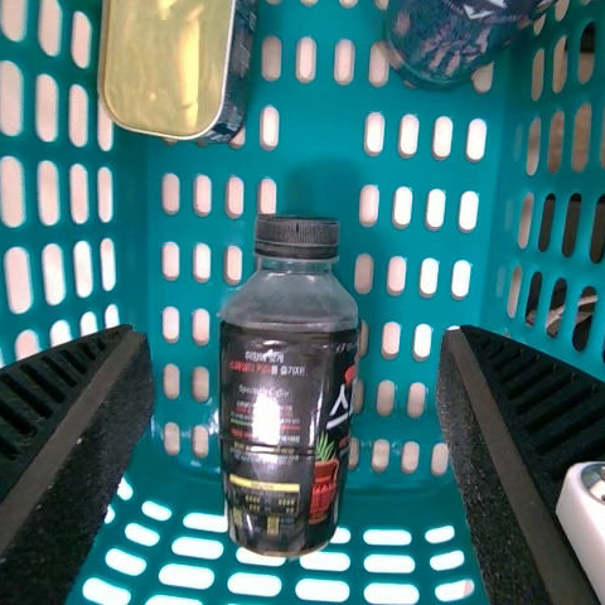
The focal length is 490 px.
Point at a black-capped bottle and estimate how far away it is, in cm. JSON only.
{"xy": [284, 417], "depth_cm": 21.7}
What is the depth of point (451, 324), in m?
0.279
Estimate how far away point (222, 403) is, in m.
0.229
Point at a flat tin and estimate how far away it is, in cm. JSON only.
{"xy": [168, 66], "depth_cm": 21.0}
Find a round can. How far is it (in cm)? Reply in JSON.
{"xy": [449, 39], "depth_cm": 17.5}
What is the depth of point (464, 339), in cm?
11.2
